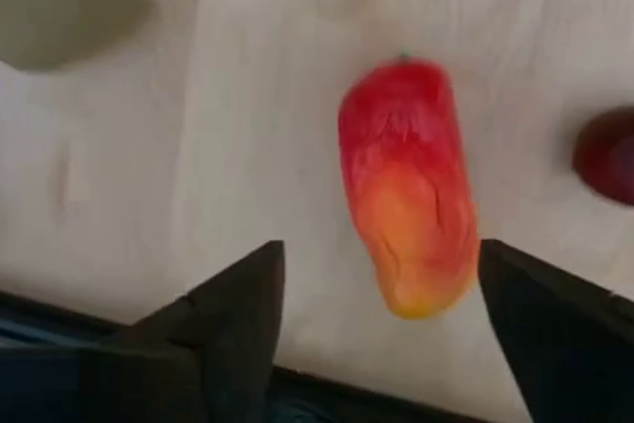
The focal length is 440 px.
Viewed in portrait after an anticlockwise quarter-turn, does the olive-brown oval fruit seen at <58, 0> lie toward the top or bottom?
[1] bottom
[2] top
1
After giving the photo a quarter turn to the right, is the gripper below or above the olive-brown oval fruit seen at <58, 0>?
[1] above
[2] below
2
